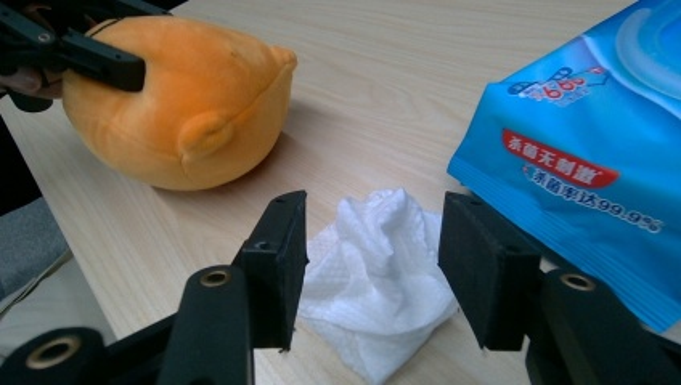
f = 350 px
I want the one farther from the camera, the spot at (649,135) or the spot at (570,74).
The spot at (570,74)
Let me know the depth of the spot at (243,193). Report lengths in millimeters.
Approx. 242 millimetres
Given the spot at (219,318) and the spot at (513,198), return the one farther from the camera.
The spot at (513,198)
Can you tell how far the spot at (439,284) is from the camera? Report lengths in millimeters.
Approx. 155 millimetres
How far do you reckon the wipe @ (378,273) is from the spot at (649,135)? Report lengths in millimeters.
Approx. 116 millimetres
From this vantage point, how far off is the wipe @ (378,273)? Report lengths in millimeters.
Approx. 149 millimetres
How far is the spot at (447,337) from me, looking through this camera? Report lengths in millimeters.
Approx. 153 millimetres
